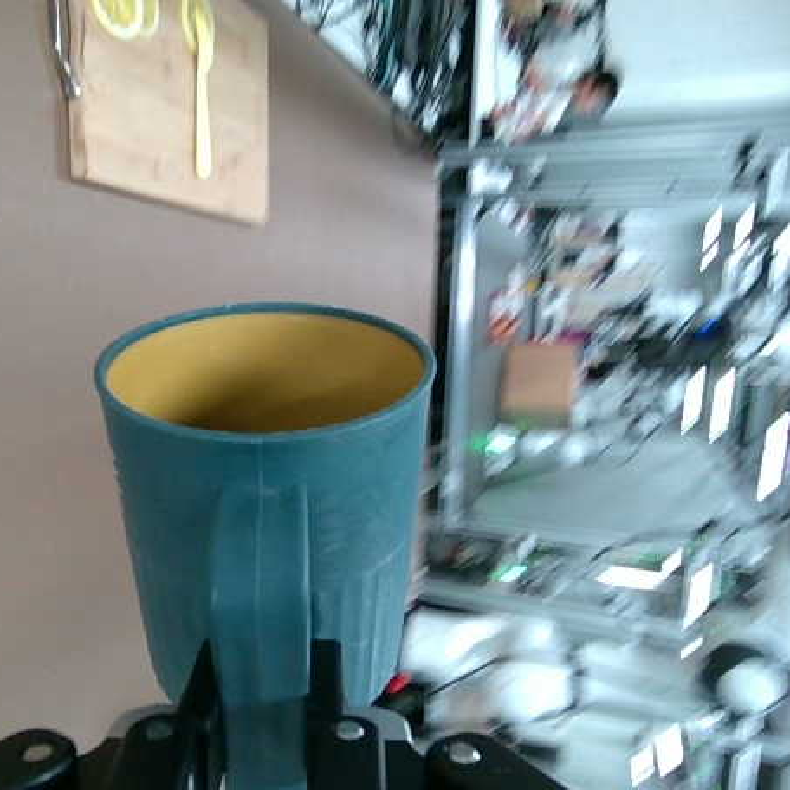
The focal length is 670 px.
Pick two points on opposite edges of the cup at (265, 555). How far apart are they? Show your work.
Real size: about 7.0 cm
Opposite edges: (136, 581), (415, 526)
Size in the image = sqrt((415 - 136)^2 + (581 - 526)^2) = 284 px
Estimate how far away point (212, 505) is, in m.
0.137
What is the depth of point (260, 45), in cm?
80.0
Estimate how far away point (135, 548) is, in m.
0.162
